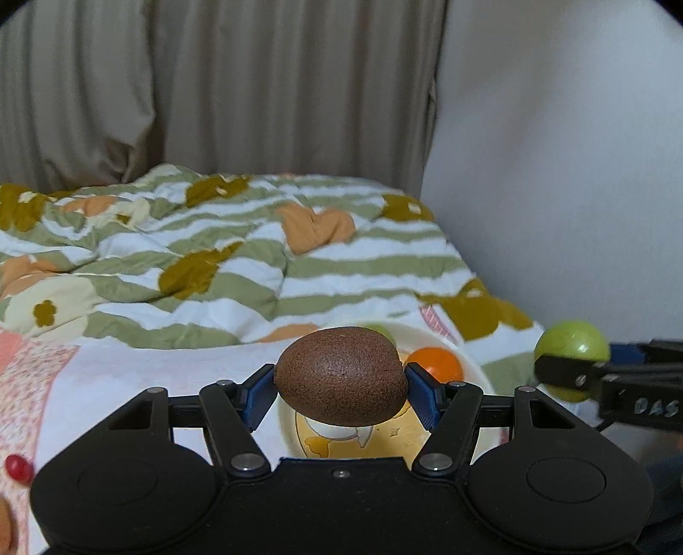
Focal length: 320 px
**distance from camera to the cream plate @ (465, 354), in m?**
The camera is 0.305 m from the cream plate @ (465, 354).

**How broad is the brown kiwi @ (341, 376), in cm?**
Around 5.7 cm, I'd say.

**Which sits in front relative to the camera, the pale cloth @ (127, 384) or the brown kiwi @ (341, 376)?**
That would be the brown kiwi.

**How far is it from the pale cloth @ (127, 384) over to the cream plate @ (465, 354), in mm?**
Around 343 mm, point to point.

